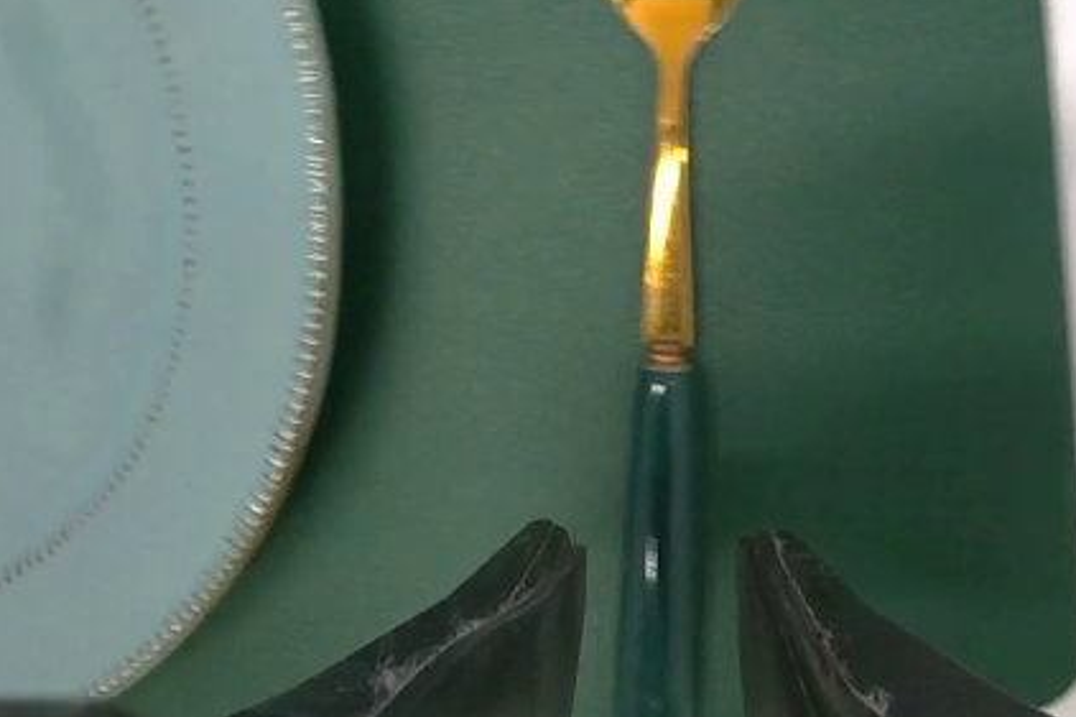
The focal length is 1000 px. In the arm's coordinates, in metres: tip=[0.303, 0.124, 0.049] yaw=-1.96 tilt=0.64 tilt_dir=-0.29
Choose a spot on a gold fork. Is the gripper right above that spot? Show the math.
Gold fork: pixel (671, 253)
Going straight down, the gripper lands at: (675, 479)
Offset right in the picture ≈ -0.001 m
Offset up in the picture ≈ 0.040 m
Picture right, in the arm's axes = (cos(yaw), sin(yaw)) = (cos(-1.96), sin(-1.96)) = (-0.379, -0.925)
Picture up, in the arm's axes = (-sin(yaw), cos(yaw)) = (0.925, -0.379)
Move = offset right × picture right + offset up × picture up = -0.001 × (-0.379, -0.925) + 0.040 × (0.925, -0.379) = (0.037, -0.014) m
New position = tip + move = (0.303, 0.124) + (0.037, -0.014) = (0.340, 0.110) m
Distance to move = √(0.037² + (-0.014)²) = 0.040 m
Lined up (within 0.02 m)? 0.040 ≥ 0.02, so no
